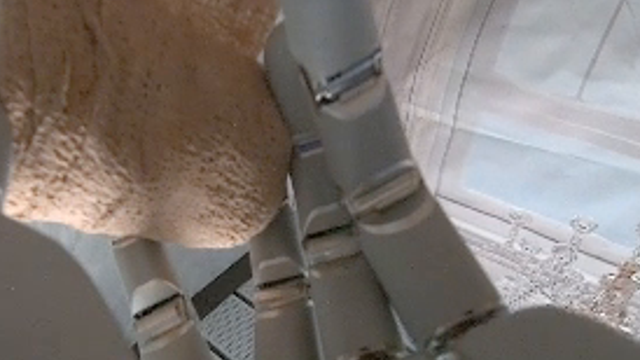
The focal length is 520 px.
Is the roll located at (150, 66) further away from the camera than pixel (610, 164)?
no
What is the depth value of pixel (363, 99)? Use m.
0.104 m
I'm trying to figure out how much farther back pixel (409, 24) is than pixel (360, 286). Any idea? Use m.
0.507 m
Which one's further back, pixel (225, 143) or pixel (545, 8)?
pixel (545, 8)
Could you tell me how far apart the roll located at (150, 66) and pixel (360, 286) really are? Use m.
0.058 m
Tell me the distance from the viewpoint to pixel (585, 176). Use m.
0.551 m
